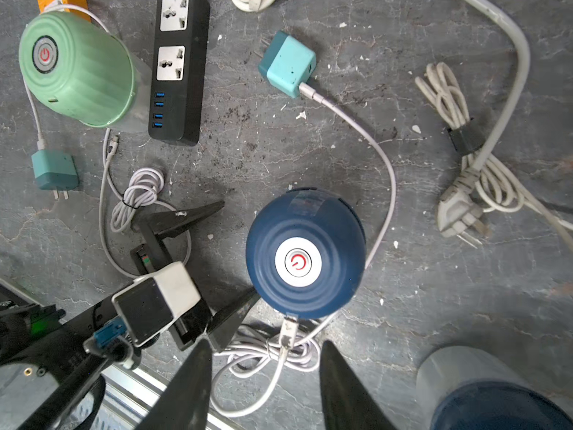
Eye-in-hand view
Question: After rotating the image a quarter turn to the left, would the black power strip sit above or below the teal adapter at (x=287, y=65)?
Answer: Below.

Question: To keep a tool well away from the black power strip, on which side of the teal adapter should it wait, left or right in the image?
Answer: Right.

